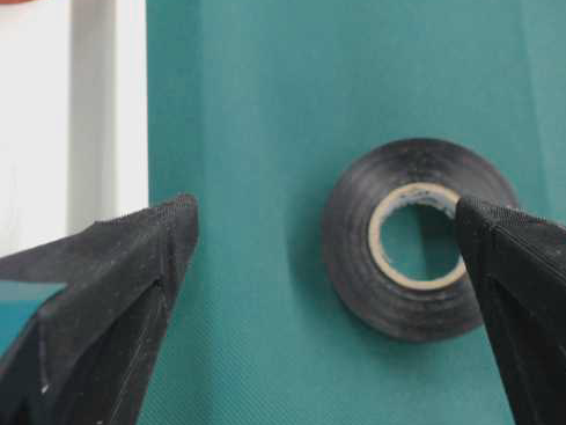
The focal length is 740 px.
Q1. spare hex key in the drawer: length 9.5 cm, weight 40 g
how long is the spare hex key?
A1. 9.5 cm

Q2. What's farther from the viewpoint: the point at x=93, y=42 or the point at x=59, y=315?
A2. The point at x=93, y=42

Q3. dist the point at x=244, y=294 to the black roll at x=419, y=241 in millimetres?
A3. About 67mm

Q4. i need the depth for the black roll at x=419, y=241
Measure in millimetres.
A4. About 270mm

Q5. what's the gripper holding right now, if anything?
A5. not holding anything

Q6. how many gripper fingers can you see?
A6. two

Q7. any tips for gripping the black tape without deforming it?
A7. light squeeze across the outer rim

